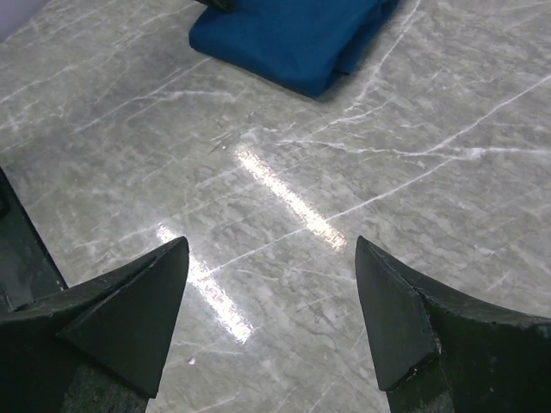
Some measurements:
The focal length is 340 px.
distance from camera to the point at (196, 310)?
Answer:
36.0 cm.
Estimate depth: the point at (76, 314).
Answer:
7.1 cm.
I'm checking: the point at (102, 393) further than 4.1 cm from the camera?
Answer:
Yes.
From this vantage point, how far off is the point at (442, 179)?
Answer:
34.7 cm.
